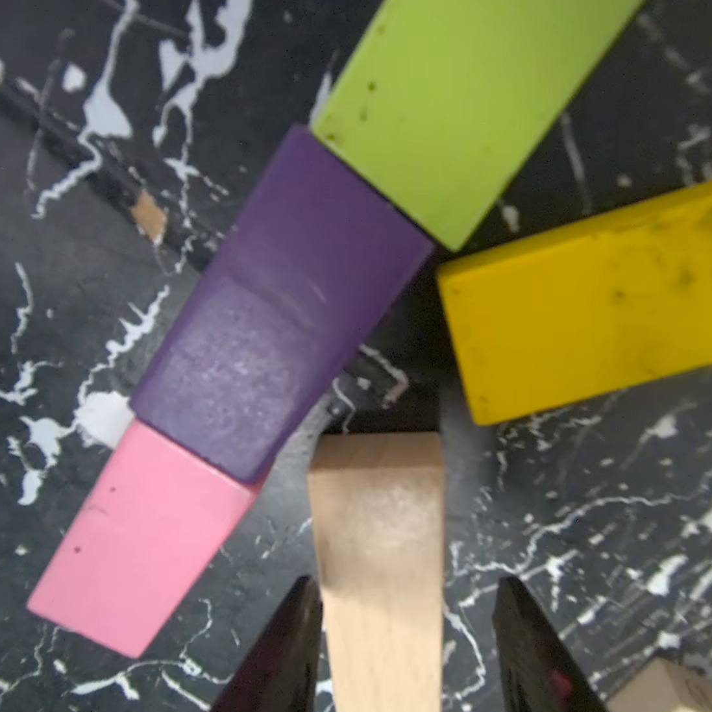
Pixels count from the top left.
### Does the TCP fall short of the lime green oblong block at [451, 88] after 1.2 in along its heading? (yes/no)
No.

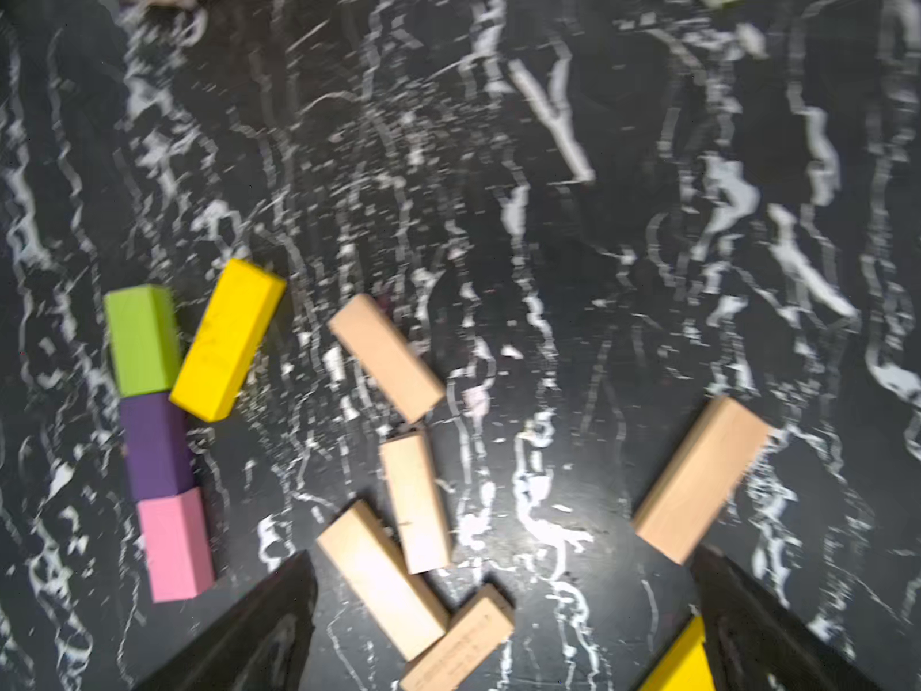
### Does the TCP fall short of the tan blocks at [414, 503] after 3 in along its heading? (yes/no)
Yes.

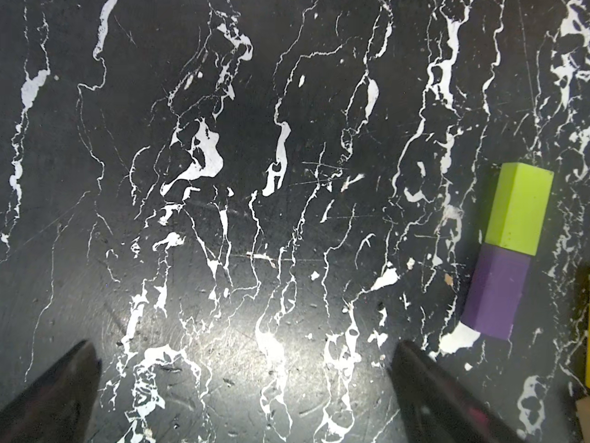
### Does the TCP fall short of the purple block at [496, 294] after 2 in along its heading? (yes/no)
Yes.

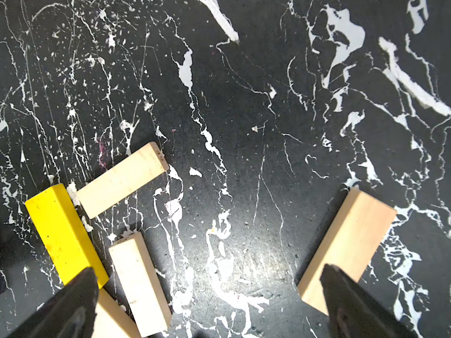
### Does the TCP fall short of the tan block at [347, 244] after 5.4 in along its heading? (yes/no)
No.

